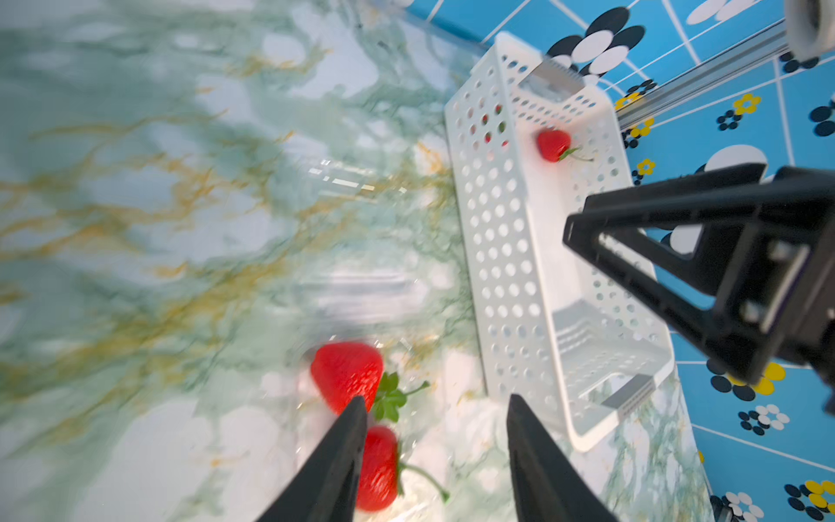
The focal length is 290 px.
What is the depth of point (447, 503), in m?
0.219
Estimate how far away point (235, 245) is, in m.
0.171
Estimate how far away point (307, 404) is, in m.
0.178
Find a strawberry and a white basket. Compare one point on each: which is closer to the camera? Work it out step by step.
Strawberry: at (346, 368), depth ≈ 17.5 cm
White basket: at (543, 299), depth ≈ 20.0 cm
Compare the depths: 17.5 < 20.0
Answer: strawberry
